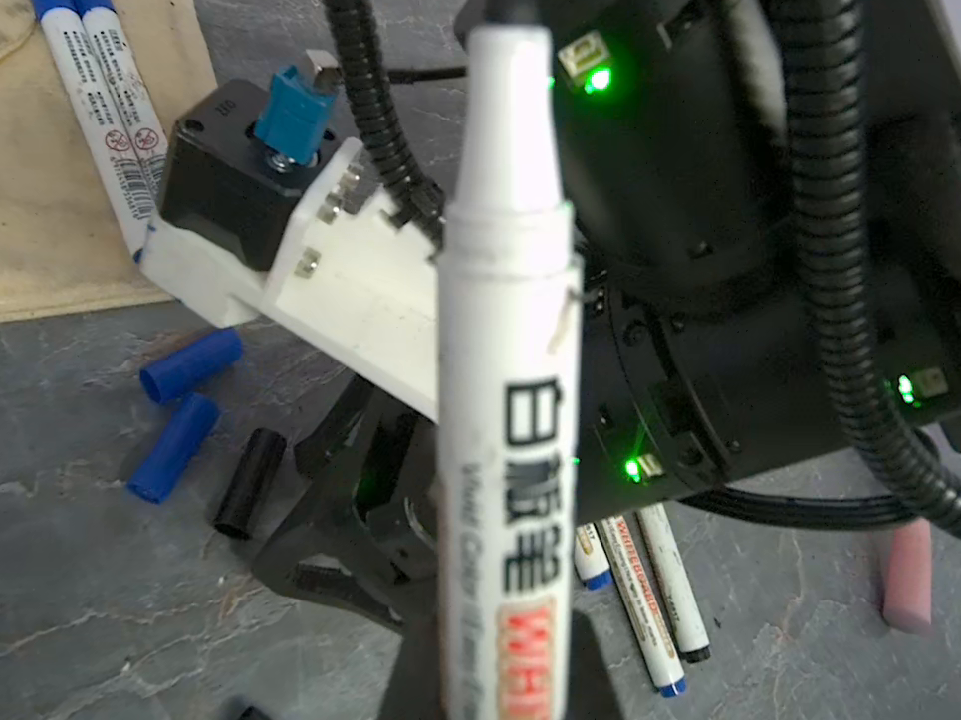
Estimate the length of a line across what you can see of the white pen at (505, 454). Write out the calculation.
Actual size ≈ 1.2 cm
Endpoints: (439, 454), (573, 454)
Size in pixels = 573 - 439 = 134 px
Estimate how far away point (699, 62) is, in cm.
9.7
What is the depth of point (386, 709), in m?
0.068
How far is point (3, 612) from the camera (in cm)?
19.1
